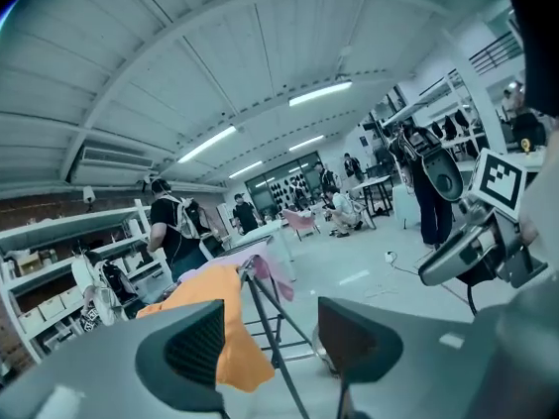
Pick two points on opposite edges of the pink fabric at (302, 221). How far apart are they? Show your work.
Real size ≈ 71.7 cm
Edge pixels: (285, 217), (313, 225)
Apparent size = √((313 - 285)² + (225 - 217)²) = 29 px
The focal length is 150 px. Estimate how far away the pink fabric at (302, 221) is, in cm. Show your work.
Distance = focal length × real size / apparent size = 150 × 71.7 / 29 = 370.9 cm
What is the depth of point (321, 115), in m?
3.447
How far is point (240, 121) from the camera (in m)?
2.361
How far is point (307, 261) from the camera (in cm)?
241.5
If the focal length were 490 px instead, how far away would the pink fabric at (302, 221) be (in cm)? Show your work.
Distance = focal length × real size / apparent size = 490 × 71.7 / 29 = 1211.5 cm
